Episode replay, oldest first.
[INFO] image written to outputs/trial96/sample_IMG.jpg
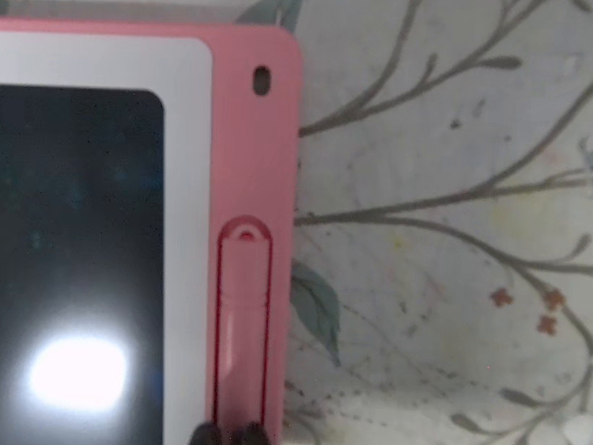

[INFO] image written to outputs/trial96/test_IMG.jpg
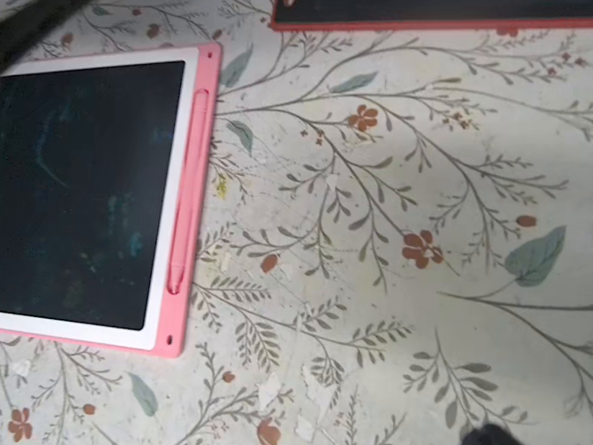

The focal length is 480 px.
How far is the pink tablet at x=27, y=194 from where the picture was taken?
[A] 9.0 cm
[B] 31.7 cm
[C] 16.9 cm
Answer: B
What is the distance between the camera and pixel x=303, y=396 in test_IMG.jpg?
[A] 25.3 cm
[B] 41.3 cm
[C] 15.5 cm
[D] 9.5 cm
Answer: A
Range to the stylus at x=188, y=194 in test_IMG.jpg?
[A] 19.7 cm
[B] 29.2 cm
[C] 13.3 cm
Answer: B
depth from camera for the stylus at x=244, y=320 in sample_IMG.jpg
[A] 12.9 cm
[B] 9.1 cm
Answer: B
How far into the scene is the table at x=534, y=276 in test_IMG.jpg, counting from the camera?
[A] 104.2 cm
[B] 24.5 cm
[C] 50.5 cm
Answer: B
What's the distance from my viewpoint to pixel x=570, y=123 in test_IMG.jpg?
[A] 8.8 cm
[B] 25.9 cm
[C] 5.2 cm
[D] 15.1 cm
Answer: B
